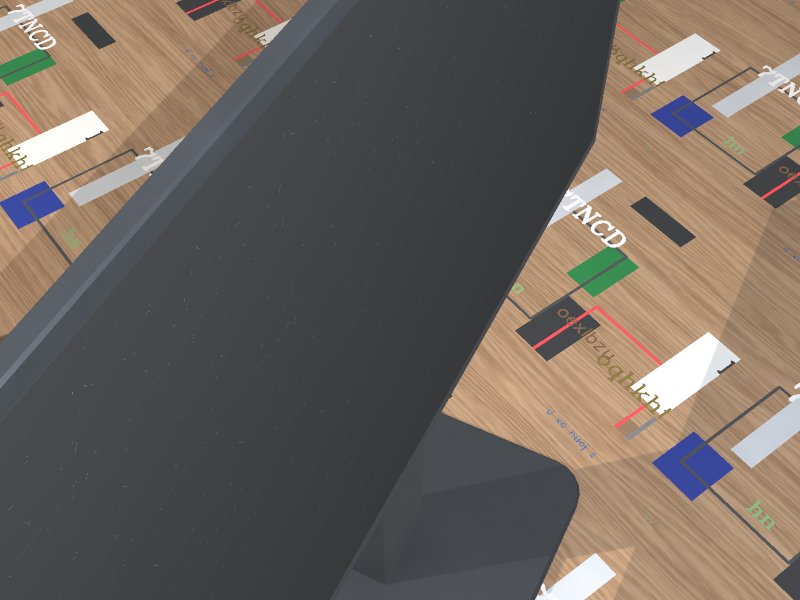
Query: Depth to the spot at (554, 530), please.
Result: 0.757 meters.
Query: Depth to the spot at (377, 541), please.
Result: 0.689 meters.
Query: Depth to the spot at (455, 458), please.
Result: 0.792 meters.
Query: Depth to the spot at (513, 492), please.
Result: 0.775 meters.
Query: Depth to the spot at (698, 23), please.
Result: 1.109 meters.
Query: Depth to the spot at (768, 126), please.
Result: 1.016 meters.
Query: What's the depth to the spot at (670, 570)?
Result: 0.749 meters.
